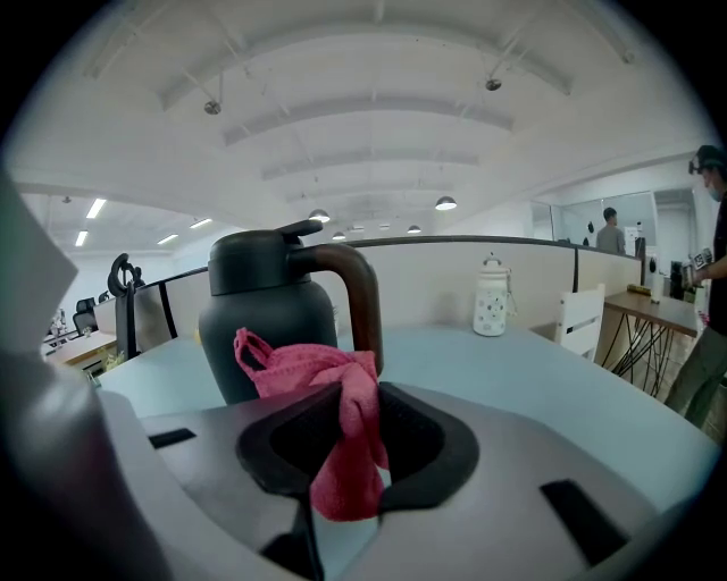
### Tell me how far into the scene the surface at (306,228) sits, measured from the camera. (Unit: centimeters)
~12.8 centimeters.

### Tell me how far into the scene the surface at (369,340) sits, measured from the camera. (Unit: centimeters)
~12.2 centimeters.

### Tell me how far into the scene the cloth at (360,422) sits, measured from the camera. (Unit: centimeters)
~9.1 centimeters.

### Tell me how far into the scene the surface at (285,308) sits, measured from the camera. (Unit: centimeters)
~11.9 centimeters.

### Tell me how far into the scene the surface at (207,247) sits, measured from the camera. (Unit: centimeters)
~433.0 centimeters.

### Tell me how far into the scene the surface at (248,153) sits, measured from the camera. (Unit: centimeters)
~250.1 centimeters.

